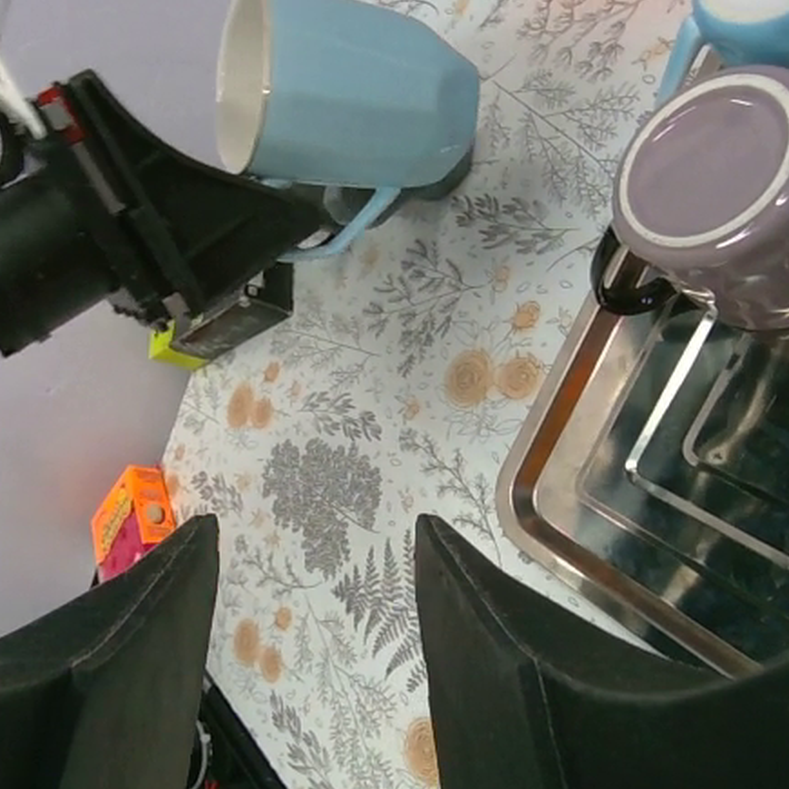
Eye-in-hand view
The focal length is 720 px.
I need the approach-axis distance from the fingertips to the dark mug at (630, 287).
23 centimetres
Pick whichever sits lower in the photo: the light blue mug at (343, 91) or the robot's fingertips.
The robot's fingertips
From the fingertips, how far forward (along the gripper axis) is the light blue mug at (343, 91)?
22 centimetres
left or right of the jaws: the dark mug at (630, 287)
Right
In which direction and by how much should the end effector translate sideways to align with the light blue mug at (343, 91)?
Right by 1 centimetre
